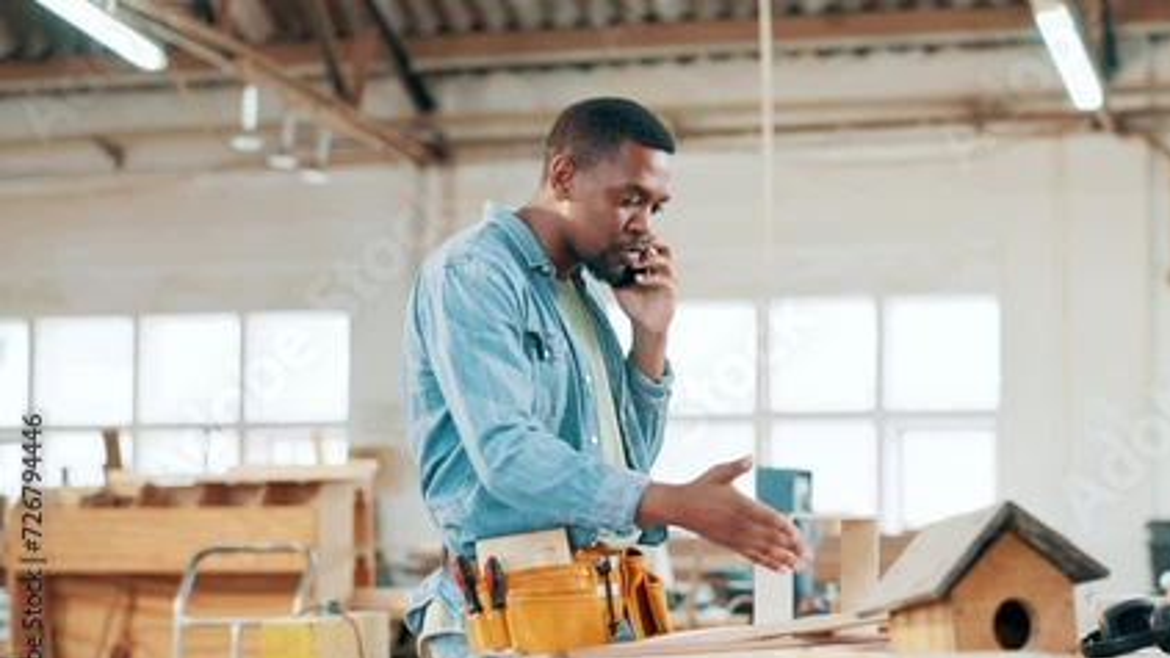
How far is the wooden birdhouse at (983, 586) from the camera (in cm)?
211.3
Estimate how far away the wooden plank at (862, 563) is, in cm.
335.4
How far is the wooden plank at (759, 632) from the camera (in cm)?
250.8
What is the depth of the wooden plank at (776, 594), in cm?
354.9
